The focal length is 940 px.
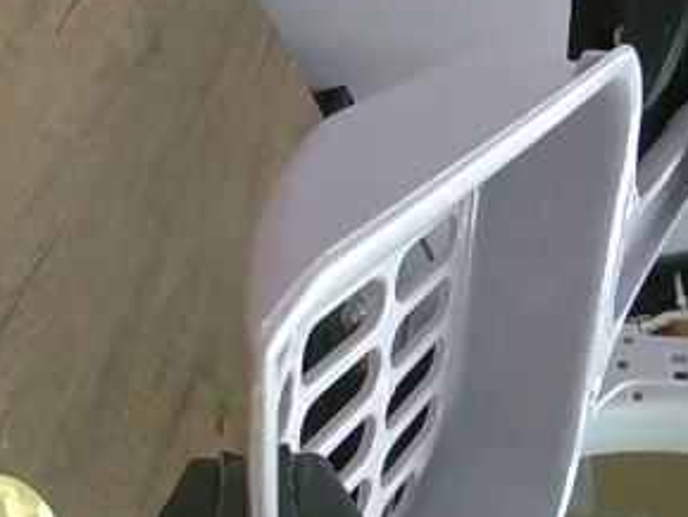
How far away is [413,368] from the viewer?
0.501 ft

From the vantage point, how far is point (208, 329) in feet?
1.670

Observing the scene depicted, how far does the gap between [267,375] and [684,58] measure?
0.205 meters

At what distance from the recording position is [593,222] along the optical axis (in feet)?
0.464

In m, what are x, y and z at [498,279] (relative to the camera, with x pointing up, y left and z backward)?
(-0.003, -0.024, -0.151)

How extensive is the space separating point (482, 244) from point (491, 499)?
0.153 feet

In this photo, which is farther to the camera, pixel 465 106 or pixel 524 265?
pixel 524 265

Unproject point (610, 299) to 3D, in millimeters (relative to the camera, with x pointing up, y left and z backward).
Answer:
(-6, -42, -154)

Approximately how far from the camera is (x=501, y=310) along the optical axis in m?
0.155

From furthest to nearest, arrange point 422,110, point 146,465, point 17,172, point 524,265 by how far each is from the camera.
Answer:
1. point 146,465
2. point 17,172
3. point 524,265
4. point 422,110

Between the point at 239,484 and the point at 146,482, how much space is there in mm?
363

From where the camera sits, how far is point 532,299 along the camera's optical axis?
0.498 ft

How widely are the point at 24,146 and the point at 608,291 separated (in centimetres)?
30.8

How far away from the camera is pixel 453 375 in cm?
16.3

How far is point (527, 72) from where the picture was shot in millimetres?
119

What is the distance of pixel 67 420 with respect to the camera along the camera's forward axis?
389 millimetres

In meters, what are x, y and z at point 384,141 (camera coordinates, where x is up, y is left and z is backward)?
(0.013, -0.004, -0.100)

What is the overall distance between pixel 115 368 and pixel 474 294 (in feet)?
0.989

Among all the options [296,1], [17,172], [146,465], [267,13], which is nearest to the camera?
[17,172]

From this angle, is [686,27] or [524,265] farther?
[686,27]

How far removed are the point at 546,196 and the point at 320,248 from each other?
0.068 m

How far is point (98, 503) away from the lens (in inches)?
15.64
